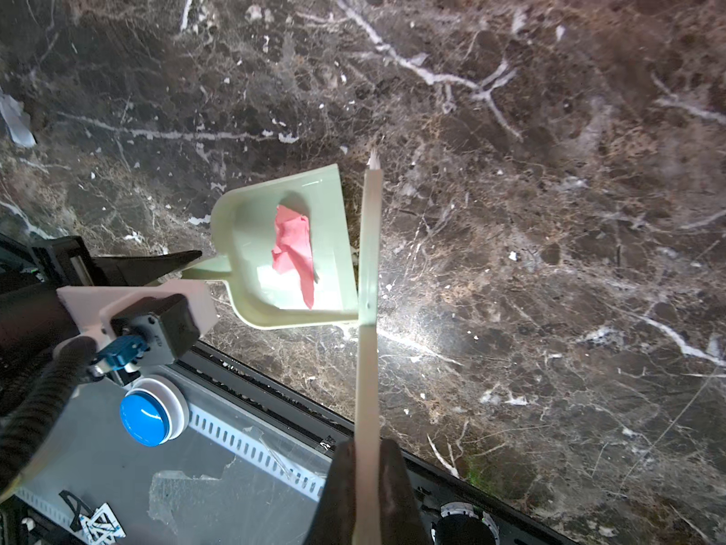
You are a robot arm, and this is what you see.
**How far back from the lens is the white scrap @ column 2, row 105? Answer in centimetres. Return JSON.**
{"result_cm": 35.4}

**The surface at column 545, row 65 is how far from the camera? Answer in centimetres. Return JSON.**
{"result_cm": 23.7}

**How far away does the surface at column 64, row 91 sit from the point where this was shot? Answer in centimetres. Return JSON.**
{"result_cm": 35.4}

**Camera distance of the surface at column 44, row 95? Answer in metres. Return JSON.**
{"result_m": 0.362}

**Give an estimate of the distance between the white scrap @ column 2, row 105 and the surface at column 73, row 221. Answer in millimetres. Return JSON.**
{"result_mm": 129}

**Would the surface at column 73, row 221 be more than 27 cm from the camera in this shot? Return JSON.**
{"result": true}

